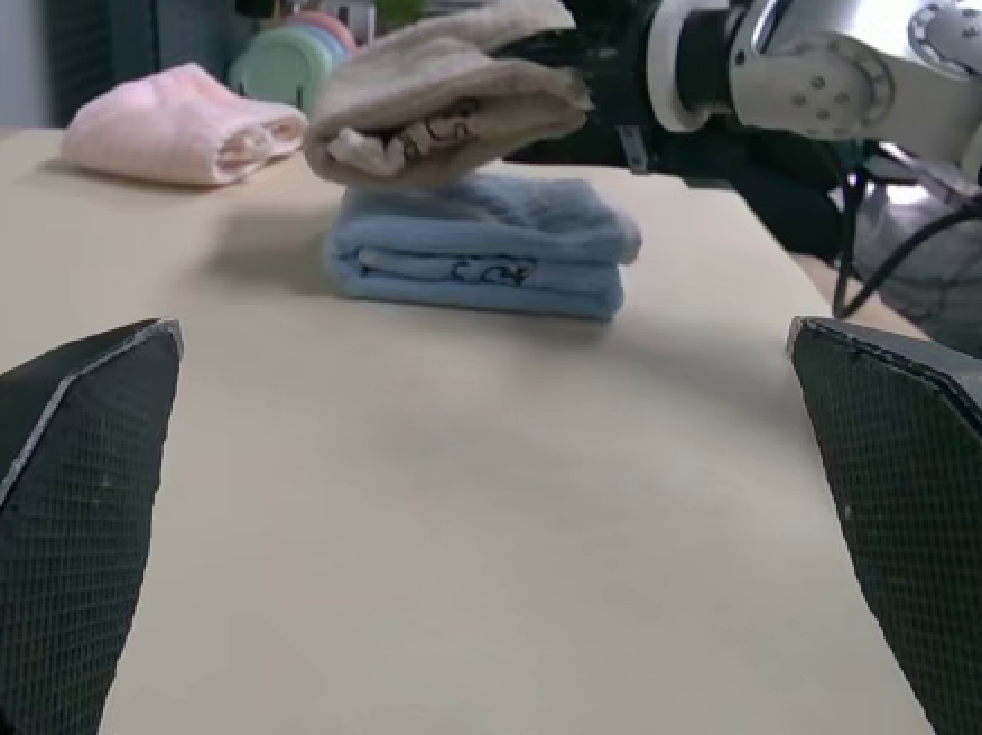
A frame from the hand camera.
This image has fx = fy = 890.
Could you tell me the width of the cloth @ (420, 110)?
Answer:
0.125 metres
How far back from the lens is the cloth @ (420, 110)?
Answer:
0.450 metres
